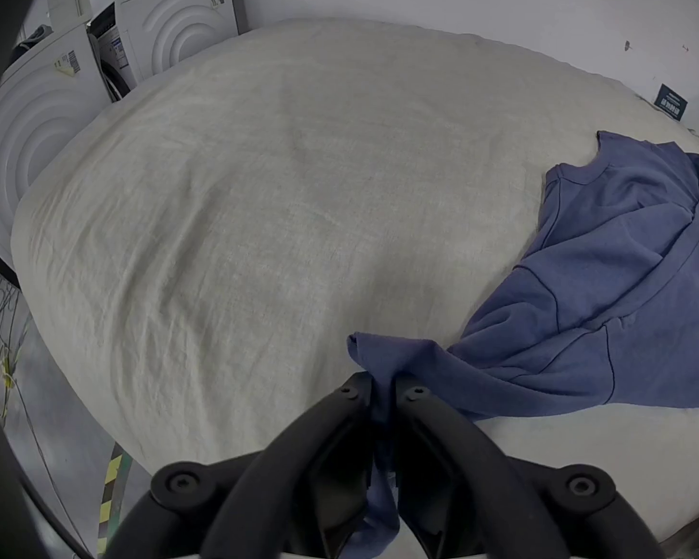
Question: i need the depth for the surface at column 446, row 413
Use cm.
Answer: Maybe 7.6 cm.

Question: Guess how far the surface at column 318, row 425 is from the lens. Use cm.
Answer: The camera is 7.5 cm from the surface at column 318, row 425.

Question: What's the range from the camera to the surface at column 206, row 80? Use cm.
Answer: Maybe 38.2 cm.

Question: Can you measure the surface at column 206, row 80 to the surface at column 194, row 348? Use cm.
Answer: Estimated: 50.5 cm.

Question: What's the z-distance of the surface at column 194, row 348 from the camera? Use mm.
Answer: About 146 mm.

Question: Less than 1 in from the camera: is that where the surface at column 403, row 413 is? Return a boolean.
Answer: False

